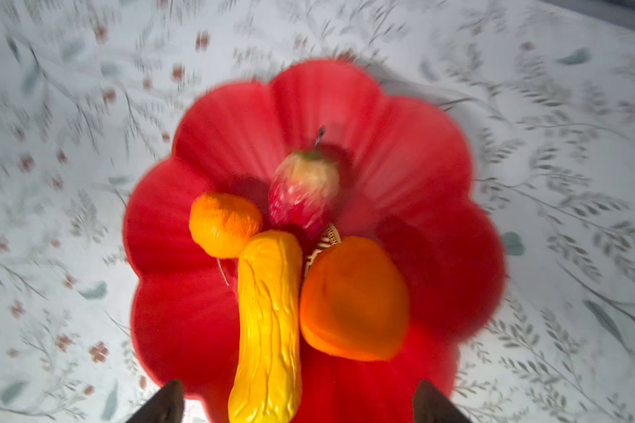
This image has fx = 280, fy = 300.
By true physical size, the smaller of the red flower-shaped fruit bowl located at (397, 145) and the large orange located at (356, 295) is the large orange.
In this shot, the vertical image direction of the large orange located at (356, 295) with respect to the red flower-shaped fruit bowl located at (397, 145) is down.
